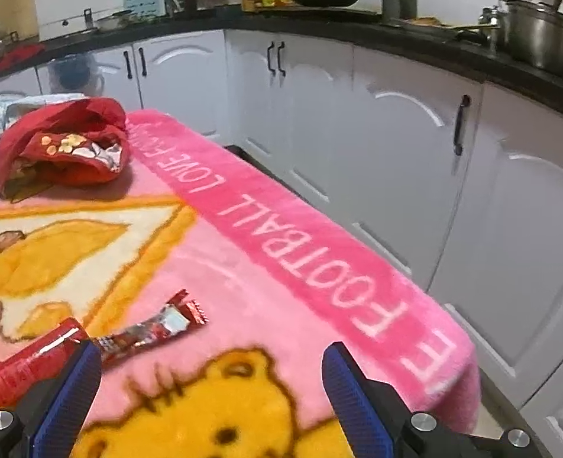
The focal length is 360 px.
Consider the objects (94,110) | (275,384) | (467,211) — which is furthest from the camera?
(467,211)

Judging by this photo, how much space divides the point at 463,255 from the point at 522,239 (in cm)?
17.1

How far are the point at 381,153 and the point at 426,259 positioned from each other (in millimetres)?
287

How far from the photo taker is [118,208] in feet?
1.338

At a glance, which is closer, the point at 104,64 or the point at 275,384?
the point at 275,384

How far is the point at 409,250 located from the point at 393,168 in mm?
212

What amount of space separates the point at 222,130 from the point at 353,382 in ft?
5.505

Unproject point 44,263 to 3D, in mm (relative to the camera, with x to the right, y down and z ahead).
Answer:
(-247, 33, 320)

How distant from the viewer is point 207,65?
147.0 centimetres

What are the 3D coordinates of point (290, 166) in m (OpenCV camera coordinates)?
(0.036, -0.234, 1.360)

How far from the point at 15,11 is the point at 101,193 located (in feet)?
5.592

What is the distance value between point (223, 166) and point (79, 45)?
1160mm

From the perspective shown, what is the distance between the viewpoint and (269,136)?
4.718ft

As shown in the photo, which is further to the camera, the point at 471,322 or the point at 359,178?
the point at 359,178

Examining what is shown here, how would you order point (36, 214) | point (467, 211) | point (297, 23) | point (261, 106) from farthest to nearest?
point (261, 106) > point (297, 23) > point (467, 211) > point (36, 214)

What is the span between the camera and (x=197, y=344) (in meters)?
0.255

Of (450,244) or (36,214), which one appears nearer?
(36,214)

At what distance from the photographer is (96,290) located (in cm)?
29.4

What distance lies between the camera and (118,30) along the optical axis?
51.22 inches

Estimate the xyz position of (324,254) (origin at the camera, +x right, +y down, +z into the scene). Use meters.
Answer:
(0.042, 0.024, 0.351)

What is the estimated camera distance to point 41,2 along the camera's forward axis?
1.327 meters

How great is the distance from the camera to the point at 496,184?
2.049 ft

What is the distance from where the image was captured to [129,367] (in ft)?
0.763
